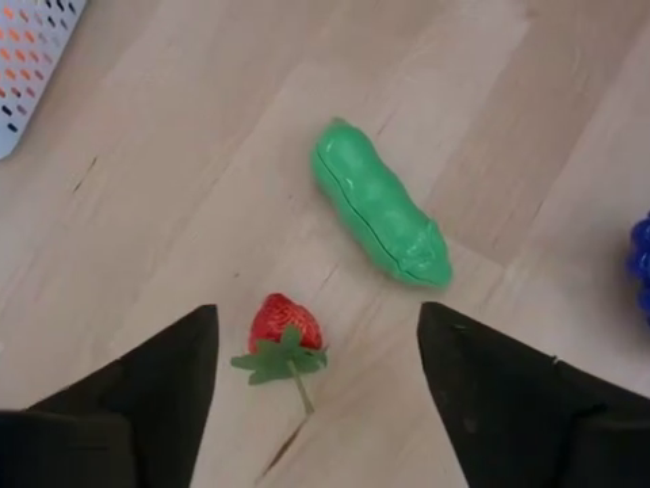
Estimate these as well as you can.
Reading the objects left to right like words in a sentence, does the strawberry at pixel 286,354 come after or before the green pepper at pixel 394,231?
before
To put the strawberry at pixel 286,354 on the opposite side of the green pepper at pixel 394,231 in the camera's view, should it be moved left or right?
right
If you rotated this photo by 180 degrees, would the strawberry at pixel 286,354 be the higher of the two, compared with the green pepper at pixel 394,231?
yes
